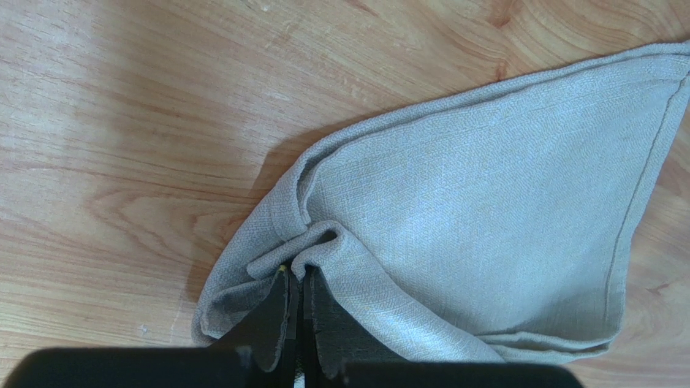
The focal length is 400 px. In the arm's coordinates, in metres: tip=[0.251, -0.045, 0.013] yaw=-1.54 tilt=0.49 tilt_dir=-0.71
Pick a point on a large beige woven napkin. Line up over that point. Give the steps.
Large beige woven napkin: pixel (459, 207)
Spot straight below the gripper: (294, 263)
Offset right in the image: about 0.075 m
Offset up in the image: about 0.013 m
Image right, in the arm's axes = (cos(yaw), sin(yaw)) = (cos(-1.54), sin(-1.54)) = (0.031, -1.000)
Image up, in the arm's axes = (-sin(yaw), cos(yaw)) = (1.000, 0.031)
Move = offset right * image right + offset up * image up = 0.075 * (0.031, -1.000) + 0.013 * (1.000, 0.031) = (0.015, -0.075) m
Target = tip + move = (0.251, -0.045) + (0.015, -0.075) = (0.266, -0.120) m
Length of the move = sqrt(0.015^2 + (-0.075)^2) = 0.076 m
Lined up before moving (within 0.02 m)? 0.076 >= 0.02, so no
